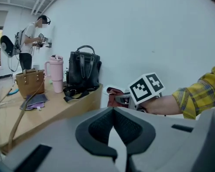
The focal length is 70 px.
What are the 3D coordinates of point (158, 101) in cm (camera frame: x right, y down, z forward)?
(15.0, 5.0, 16.6)

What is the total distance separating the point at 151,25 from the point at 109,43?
404 mm

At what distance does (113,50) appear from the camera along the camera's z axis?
53.4cm

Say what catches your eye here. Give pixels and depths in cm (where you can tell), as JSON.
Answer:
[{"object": "pink tumbler", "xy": [55, 73], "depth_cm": 37.5}, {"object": "tan handbag", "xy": [29, 82]}, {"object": "black handbag", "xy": [83, 70], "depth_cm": 42.9}]

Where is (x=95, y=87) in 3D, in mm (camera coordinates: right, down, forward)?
(-104, 10, 553)

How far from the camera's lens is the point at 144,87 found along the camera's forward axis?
15.8 cm

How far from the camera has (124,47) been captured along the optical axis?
0.482 m

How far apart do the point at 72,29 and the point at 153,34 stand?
1.011 metres

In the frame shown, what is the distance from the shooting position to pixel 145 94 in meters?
0.155

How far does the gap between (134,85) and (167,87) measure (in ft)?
1.581

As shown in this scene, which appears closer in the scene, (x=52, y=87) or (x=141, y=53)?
(x=141, y=53)

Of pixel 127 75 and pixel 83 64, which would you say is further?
pixel 127 75

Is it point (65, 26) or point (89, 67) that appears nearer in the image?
point (89, 67)

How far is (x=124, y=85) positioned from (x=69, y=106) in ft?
1.489

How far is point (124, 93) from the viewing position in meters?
0.310

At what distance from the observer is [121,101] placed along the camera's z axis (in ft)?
0.858

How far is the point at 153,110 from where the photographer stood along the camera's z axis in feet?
0.576

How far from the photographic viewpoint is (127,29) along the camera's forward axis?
1.376 feet
